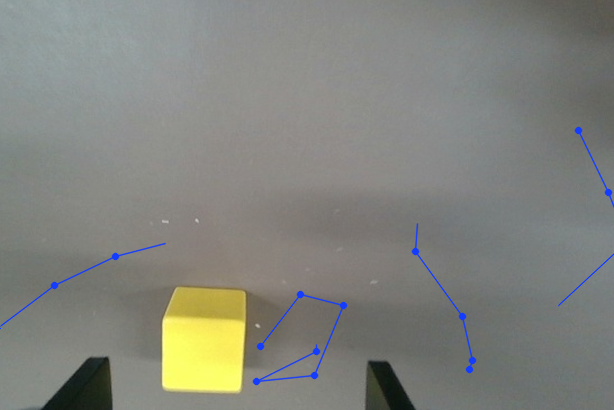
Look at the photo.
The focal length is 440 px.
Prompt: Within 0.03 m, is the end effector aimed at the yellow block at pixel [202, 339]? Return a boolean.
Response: False

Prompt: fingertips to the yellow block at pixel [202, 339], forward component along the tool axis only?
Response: Something like 0.094 m.

